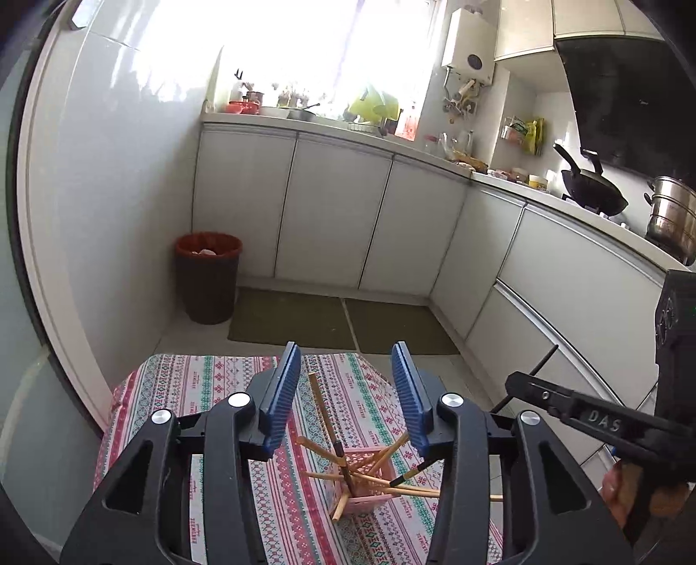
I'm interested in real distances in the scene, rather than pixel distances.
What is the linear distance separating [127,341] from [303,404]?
536mm

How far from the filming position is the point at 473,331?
3.399ft

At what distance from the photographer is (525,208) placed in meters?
0.797

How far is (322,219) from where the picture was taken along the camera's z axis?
1.114 metres

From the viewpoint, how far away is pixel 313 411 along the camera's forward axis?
17.65 inches

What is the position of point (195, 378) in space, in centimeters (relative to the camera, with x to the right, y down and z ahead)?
(-29.0, 18.1, 43.0)

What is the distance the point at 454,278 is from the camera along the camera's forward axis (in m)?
1.219

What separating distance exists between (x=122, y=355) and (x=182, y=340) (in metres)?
0.326

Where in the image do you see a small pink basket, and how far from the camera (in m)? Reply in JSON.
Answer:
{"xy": [370, 480], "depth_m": 0.269}

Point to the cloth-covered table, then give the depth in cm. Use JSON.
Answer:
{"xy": [183, 391], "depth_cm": 39.6}

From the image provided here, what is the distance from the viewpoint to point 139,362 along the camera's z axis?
24.15 inches

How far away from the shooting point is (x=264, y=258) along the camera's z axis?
3.790 feet

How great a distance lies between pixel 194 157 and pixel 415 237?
41.01 inches

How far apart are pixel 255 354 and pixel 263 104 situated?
54.81 inches

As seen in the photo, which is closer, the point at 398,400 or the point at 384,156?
the point at 398,400

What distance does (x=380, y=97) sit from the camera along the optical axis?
3.639 ft

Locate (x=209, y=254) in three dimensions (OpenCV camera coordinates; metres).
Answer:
(-0.541, -0.118, 0.951)

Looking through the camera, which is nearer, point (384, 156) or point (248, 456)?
point (248, 456)
